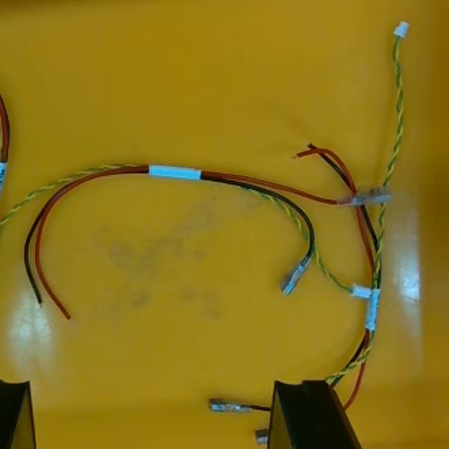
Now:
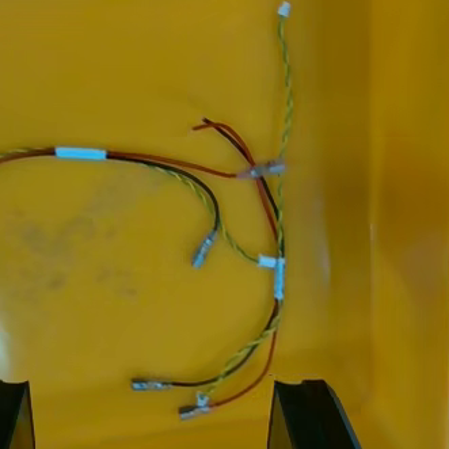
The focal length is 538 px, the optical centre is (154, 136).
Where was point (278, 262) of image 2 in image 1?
[373, 293]
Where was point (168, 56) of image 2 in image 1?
[273, 76]
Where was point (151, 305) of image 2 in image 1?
[235, 328]
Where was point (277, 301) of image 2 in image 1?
[368, 333]
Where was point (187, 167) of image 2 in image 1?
[285, 191]
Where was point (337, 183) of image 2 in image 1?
[443, 215]
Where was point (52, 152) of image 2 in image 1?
[145, 170]
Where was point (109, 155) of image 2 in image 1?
[203, 175]
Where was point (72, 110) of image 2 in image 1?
[169, 128]
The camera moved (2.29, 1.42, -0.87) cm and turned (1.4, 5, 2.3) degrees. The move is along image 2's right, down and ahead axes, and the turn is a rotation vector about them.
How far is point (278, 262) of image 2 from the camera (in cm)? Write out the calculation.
In image 1: (373, 293)
Lens distortion: small
With the camera's turn undone = (373, 293) rotated by (-1.4, -5, -2.3) degrees = (328, 294)
Shift in x = 328 - 278 = 50 px
Pixels from centre = 328 - 154 = 174 px
Depth = (focal length · move right - pixels from centre · move ahead) / shift = (538 · 2.29 - 174 · (-0.87)) / 50 = (1232.02 - (-151.38)) / 50 = 1383.4 / 50 = 27.7 cm
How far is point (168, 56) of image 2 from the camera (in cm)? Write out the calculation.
In image 1: (273, 76)
Lens distortion: small
With the camera's turn undone = (273, 76) rotated by (-1.4, -5, -2.3) degrees = (222, 86)
Shift in x = 222 - 168 = 54 px
Pixels from centre = 222 - 154 = 68 px
Depth = (focal length · move right - pixels from centre · move ahead) / shift = (538 · 2.29 - 68 · (-0.87)) / 54 = (1232.02 - (-59.16)) / 54 = 1291.18 / 54 = 23.9 cm
